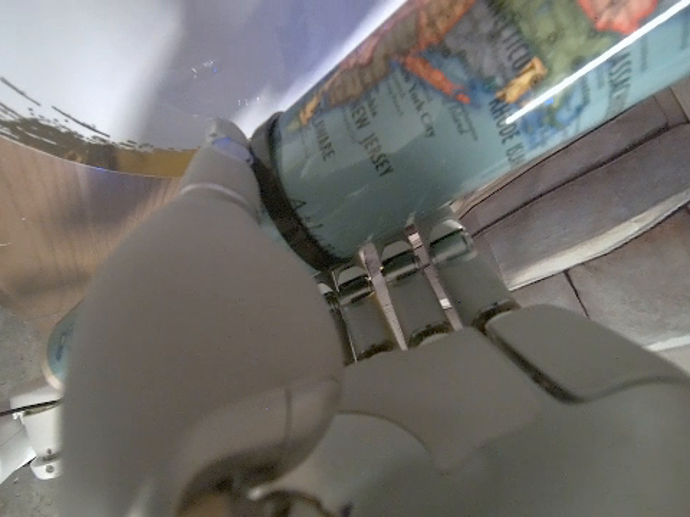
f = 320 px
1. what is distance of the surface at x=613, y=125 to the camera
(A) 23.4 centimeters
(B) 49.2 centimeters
B
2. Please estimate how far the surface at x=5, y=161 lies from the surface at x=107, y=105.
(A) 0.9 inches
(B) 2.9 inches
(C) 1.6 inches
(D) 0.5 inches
B
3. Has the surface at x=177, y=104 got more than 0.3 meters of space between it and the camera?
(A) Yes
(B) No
B
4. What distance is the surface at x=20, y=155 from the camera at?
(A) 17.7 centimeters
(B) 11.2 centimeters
A
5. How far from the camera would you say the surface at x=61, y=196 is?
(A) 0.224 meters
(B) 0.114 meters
A
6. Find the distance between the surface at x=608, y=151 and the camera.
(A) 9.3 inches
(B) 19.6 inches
B
